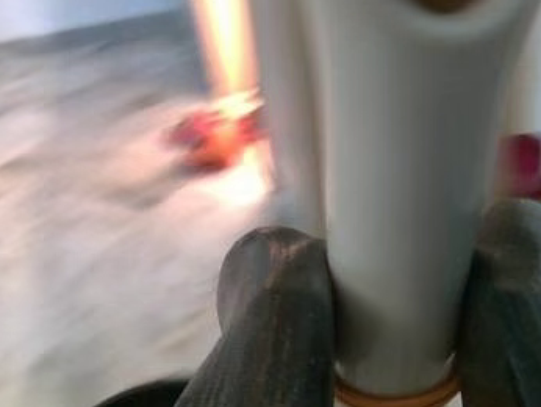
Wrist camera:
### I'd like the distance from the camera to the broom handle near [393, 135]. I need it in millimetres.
~69 millimetres

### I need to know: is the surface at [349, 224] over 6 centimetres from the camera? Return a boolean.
true

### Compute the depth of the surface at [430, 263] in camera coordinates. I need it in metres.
~0.079 metres

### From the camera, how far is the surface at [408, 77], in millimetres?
~65 millimetres

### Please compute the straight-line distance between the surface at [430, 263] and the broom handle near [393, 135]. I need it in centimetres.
~2.0 centimetres

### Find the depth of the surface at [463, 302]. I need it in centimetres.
~8.7 centimetres

